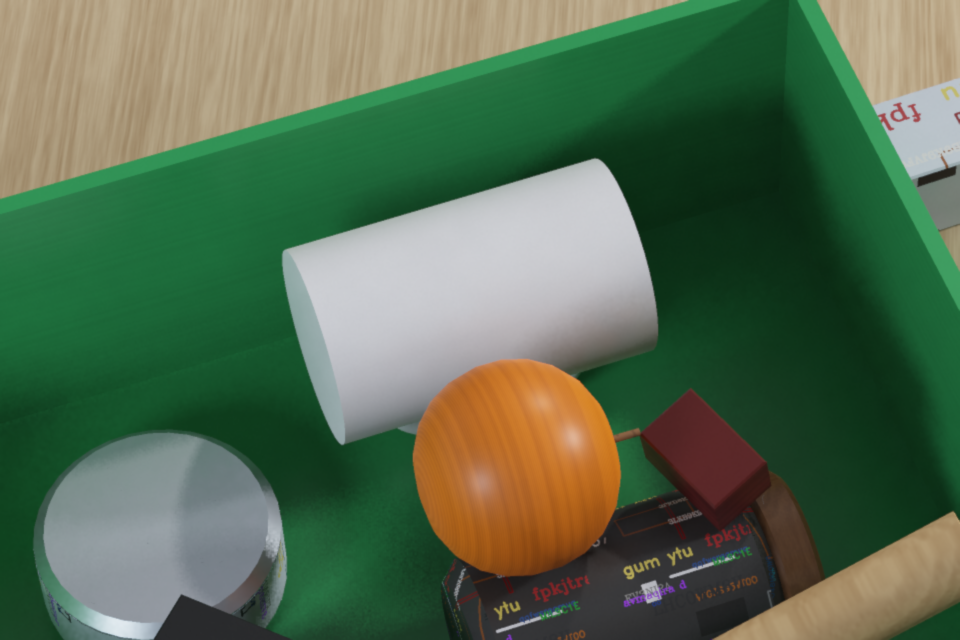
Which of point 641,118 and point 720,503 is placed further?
point 641,118

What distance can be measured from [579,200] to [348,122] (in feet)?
0.277

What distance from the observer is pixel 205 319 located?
4.462ft

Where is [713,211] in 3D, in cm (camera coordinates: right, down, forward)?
(8.7, -4.0, 141.3)

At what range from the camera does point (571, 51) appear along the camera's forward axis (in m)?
1.310

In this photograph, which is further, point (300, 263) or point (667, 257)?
point (667, 257)

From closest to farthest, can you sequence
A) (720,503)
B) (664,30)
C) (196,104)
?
(720,503) < (664,30) < (196,104)

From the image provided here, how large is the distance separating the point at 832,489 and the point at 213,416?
0.731ft

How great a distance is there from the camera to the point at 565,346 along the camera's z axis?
4.213 feet

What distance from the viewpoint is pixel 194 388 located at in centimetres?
137.4

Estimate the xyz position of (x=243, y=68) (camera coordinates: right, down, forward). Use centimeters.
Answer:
(-9.1, -9.7, 146.4)

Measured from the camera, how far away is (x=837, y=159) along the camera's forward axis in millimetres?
1328

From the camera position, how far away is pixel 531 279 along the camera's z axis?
127.3cm

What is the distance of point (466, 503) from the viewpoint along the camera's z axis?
3.950 feet

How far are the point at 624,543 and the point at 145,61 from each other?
33.0 cm

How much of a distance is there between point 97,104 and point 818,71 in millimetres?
297

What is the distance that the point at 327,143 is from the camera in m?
1.305

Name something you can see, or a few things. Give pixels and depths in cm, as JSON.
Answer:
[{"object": "jar", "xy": [648, 577], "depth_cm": 124.3}, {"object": "mug", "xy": [469, 295], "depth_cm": 127.0}]
